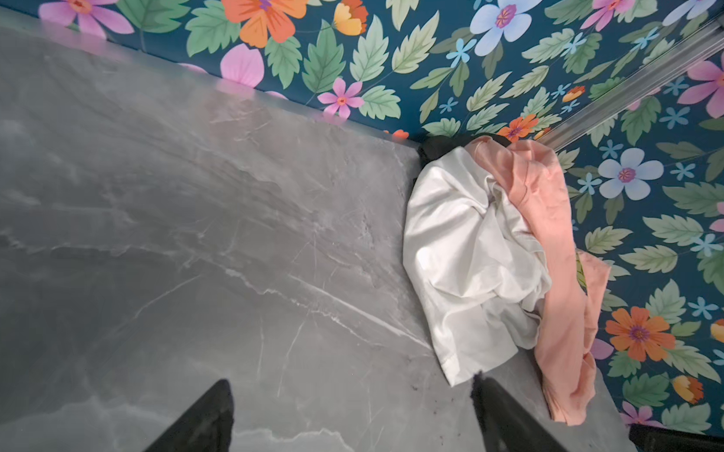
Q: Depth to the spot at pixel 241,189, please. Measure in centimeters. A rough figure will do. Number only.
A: 24
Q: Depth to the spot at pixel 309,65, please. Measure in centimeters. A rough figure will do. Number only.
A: 32
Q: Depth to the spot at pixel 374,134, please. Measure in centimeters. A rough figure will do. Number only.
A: 40
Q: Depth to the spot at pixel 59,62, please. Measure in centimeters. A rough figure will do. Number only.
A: 20
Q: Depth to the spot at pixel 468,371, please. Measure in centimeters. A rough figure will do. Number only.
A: 31
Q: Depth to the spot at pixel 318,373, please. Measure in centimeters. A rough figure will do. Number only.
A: 22
